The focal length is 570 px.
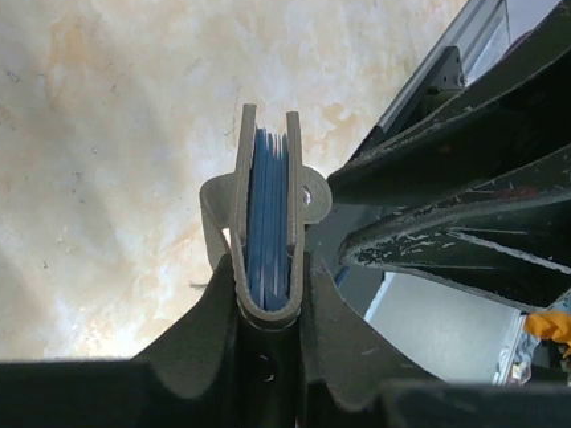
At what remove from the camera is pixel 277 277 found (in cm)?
10.9

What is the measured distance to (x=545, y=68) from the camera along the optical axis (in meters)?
0.18

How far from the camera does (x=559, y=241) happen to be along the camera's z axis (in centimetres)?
19.7

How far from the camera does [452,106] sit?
0.641 feet

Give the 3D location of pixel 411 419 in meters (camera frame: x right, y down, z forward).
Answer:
(0.008, 0.013, 0.037)

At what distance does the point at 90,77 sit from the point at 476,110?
0.16 m

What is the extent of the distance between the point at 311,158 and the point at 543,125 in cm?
20.6

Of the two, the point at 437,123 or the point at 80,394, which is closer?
the point at 80,394

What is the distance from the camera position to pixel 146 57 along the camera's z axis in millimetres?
263

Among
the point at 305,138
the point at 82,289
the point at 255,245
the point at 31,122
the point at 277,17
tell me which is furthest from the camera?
the point at 305,138

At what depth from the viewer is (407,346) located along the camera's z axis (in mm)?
558

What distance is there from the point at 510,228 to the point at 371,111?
28.1 cm

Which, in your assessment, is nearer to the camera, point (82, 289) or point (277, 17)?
point (82, 289)

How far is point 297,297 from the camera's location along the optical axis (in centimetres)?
10.6

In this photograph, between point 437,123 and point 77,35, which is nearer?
point 437,123

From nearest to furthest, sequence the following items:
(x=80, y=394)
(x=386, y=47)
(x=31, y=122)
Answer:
(x=80, y=394) < (x=31, y=122) < (x=386, y=47)

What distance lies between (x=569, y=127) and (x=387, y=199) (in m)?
0.07

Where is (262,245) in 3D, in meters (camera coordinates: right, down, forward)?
(-0.005, 0.006, 0.114)

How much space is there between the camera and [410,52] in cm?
51.2

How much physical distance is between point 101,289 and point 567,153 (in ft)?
0.64

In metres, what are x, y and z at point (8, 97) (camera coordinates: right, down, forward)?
(-0.104, -0.044, 0.210)

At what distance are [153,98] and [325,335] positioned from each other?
20.3 centimetres

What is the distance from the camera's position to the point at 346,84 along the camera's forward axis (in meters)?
0.42
